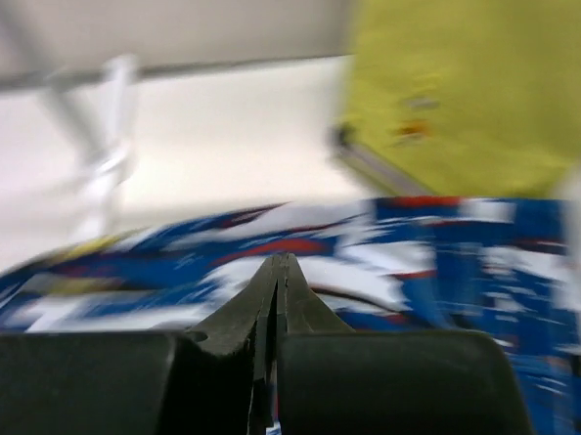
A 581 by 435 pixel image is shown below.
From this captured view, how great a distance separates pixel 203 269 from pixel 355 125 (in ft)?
0.732

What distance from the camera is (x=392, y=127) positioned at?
15.39 inches

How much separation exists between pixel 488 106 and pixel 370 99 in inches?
4.78

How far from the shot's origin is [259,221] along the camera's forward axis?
0.424 m

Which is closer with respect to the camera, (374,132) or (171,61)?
(374,132)

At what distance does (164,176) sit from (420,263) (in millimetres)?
310

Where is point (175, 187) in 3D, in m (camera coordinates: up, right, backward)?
(0.036, -0.137, -0.461)

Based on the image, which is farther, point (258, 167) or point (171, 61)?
point (171, 61)

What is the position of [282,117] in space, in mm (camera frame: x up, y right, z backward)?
(130, -11, -501)

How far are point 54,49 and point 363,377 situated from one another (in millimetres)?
707

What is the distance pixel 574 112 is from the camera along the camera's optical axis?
26.6 centimetres

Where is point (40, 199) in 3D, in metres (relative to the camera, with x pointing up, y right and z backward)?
(0.022, -0.307, -0.473)

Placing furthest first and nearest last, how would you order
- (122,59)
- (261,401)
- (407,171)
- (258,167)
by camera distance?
(122,59) > (258,167) > (407,171) > (261,401)

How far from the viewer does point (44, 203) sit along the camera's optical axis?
469 millimetres

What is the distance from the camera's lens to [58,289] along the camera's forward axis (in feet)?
1.300

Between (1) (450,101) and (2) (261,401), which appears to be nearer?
(2) (261,401)

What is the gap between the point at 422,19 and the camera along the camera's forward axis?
33.4 centimetres

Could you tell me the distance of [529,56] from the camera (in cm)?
27.5

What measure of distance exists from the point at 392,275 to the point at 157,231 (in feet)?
0.836

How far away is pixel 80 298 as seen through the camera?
38.7cm

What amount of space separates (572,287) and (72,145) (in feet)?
1.961

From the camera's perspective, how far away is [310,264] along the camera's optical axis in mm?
390

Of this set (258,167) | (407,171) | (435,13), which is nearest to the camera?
(435,13)
